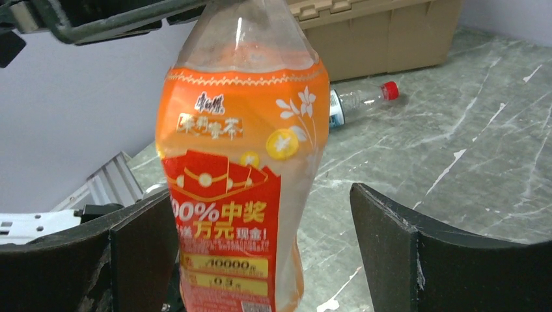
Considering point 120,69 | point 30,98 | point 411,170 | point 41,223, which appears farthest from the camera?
point 120,69

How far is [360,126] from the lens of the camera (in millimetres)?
506

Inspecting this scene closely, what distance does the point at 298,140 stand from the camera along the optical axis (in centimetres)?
9.7

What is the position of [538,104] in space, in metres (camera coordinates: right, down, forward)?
(0.402, -0.079, 0.435)

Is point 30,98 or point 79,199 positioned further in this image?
point 79,199

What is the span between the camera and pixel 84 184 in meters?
0.623

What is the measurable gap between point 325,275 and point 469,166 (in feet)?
0.863

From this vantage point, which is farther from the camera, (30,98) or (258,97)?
(30,98)

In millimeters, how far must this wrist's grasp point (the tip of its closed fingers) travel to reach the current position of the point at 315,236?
290

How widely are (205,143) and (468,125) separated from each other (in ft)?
1.582

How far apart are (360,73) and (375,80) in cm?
3.3

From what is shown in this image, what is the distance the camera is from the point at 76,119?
21.93 inches

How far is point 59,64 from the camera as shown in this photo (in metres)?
0.495

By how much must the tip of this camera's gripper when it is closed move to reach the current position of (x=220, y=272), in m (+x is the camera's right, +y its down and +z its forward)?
(-0.019, 0.030, -0.033)

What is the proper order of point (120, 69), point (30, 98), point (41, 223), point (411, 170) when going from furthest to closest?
1. point (120, 69)
2. point (30, 98)
3. point (411, 170)
4. point (41, 223)

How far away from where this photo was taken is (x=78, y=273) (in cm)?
6.8

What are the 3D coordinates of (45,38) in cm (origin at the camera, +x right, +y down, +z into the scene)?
(-39.3, -19.5, 46.5)

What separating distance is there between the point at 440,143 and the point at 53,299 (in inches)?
19.30

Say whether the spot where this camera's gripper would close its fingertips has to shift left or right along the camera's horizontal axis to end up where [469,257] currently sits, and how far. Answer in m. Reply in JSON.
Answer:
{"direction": "right", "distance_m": 0.043}

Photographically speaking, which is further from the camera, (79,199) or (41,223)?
(79,199)

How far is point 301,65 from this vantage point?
10.4 centimetres

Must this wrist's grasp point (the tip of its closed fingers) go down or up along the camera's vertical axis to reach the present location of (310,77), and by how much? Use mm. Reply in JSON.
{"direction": "up", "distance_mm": 48}

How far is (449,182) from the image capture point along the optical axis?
0.405 meters

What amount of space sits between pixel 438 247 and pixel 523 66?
1.940 feet

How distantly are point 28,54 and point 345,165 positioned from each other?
0.558m

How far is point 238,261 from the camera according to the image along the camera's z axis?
0.370 ft

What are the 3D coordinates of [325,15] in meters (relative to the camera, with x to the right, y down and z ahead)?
(0.068, -0.216, 0.435)
